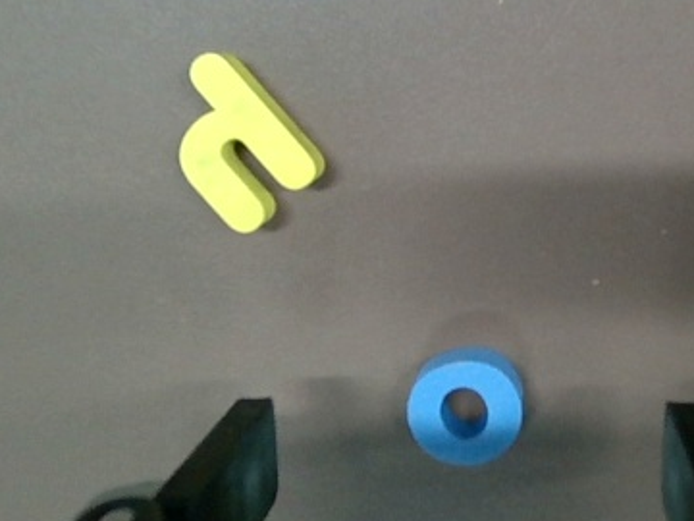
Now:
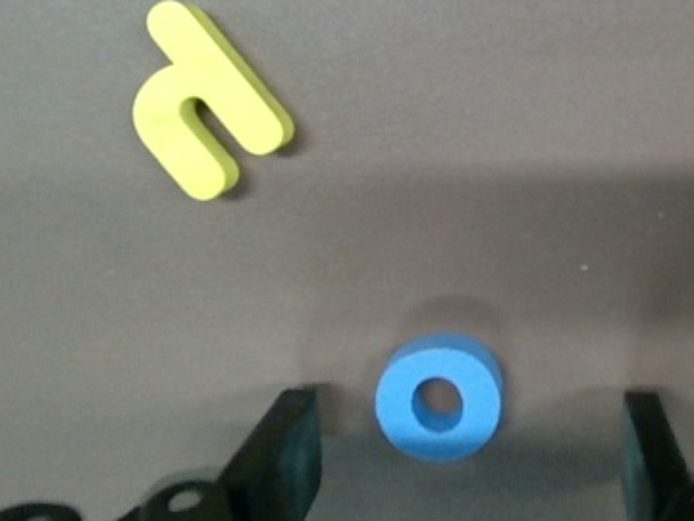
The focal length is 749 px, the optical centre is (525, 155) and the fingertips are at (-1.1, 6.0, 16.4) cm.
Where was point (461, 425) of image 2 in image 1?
[487, 430]
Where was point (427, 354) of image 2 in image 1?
[452, 366]
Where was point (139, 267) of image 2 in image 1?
[187, 294]
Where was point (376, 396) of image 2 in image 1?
[408, 407]
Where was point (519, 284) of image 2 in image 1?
[536, 298]
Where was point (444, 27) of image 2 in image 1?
[459, 67]
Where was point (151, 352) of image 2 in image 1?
[199, 370]
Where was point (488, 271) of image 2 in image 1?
[507, 287]
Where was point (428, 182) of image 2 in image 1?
[449, 208]
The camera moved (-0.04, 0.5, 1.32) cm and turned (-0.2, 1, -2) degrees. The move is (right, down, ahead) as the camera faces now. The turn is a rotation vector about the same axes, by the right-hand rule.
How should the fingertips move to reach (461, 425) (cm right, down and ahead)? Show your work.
Same point in image 1: (487, 430)
Lens distortion: small
With the camera's turn undone = (487, 430) rotated by (0.2, -1, 2) degrees = (464, 426)
Shift in x = 464 - 461 = 3 px, too small to triangulate
Estimated depth: about 14.8 cm
Right of the camera = (x - centre x) * depth / focal length = (461 - 525) * 14.8 / 749 = -1.3 cm
Down from the camera = (y - centre y) * depth / focal length = (425 - 155) * 14.8 / 749 = 5.3 cm
From the fingertips = (right, down, depth) - fingertips = (-1.3, 5.3, 14.8) - (-1.1, 6.0, 16.4) = (-0.2, -0.7, -1.6) cm
Between the fingers? yes
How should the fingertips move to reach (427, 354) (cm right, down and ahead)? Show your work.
Same point in image 1: (452, 366)
Lens distortion: small
With the camera's turn undone = (452, 366) rotated by (0.2, -1, 2) degrees = (432, 361)
Shift in y = 361 - 354 = 7 px, too small to triangulate
Estimated depth: about 14.8 cm
Right of the camera = (x - centre x) * depth / focal length = (427 - 525) * 14.8 / 749 = -1.9 cm
Down from the camera = (y - centre y) * depth / focal length = (354 - 155) * 14.8 / 749 = 3.9 cm
From the fingertips = (right, down, depth) - fingertips = (-1.9, 3.9, 14.8) - (-1.1, 6.0, 16.4) = (-0.8, -2.1, -1.6) cm
Between the fingers? no
